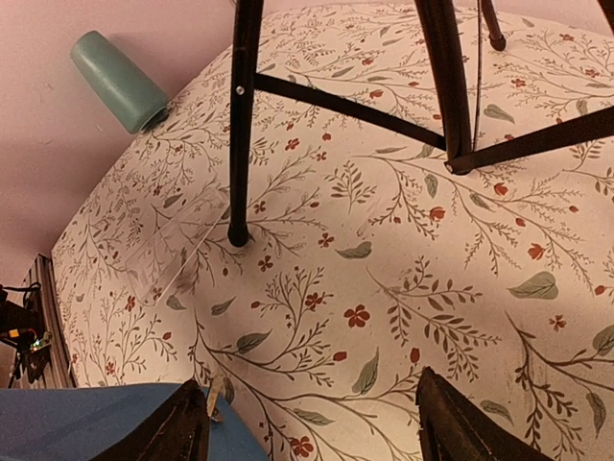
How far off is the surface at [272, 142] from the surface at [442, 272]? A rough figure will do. About 23 centimeters.
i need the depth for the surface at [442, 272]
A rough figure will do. Roughly 20 centimeters from the viewpoint.
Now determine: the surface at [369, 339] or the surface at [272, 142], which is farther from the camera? The surface at [272, 142] is further.
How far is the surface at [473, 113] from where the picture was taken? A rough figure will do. The surface at [473, 113] sits about 26 centimeters away.
